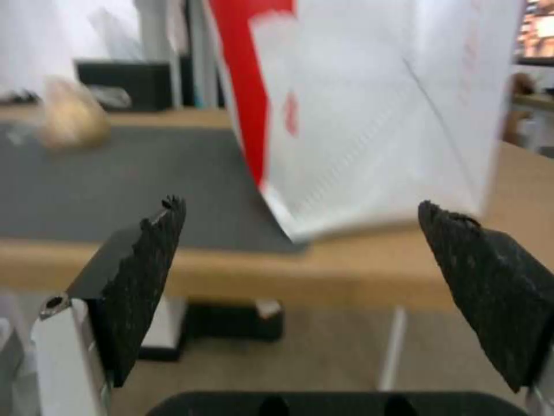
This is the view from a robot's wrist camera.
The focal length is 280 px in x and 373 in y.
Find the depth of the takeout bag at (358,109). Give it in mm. Roughly 207 millimeters.
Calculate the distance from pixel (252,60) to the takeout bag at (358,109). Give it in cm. Roughly 8.5 centimeters.
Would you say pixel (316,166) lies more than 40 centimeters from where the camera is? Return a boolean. False
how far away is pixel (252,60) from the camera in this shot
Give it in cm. Roughly 21.4 centimeters.
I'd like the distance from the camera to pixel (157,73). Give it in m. Roughly 0.729 meters.
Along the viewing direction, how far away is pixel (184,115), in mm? Roughly 718 millimeters.
